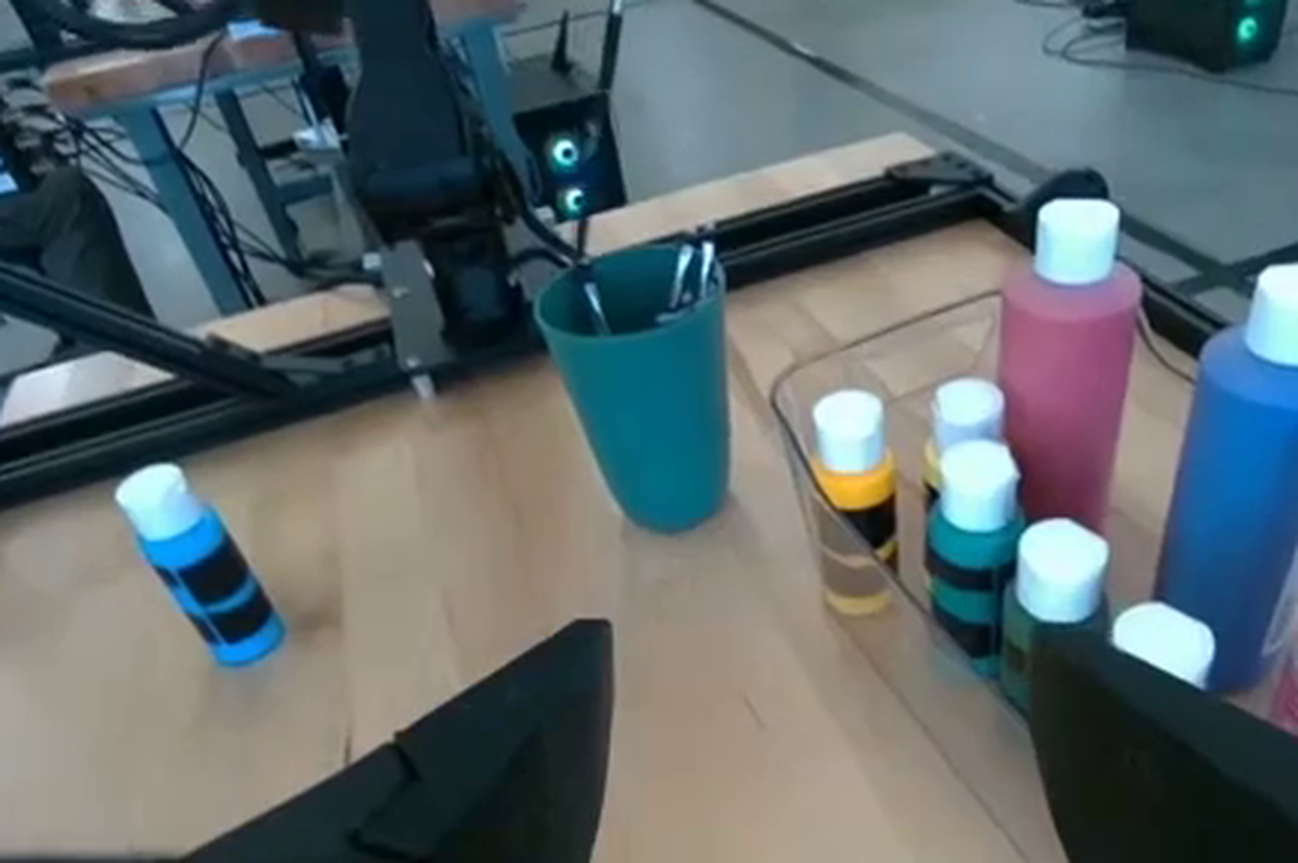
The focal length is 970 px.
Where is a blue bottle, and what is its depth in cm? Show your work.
Position in the image: (192, 552)
Edge pixels: (137, 470), (261, 656)
Span in pixels = sqrt((261 - 137)^2 + (656 - 470)^2) = 224 px
Actual span: about 10.4 cm
Distance = focal length * actual span / span in pixels = 970 * 10.4 / 224 = 45.0 cm
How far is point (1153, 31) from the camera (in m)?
3.375
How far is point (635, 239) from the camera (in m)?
0.755
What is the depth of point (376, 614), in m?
0.472
